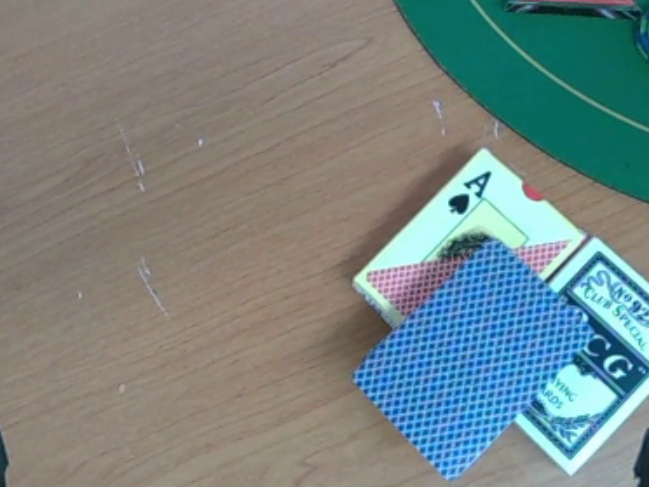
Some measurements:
Operator: Give me the depth of the point at column 398, row 451.
Robot: The depth is 33.1 cm.
Operator: From the camera, how far is the point at column 199, row 304?
Robot: Looks like 35.4 cm.
Operator: How far apart are the point at column 478, row 479 and the point at column 389, row 219 in real space, point to point?
Robot: I'd say 13.2 cm.
Operator: distance from camera to the point at column 478, row 479?
Robot: Around 32.5 cm.
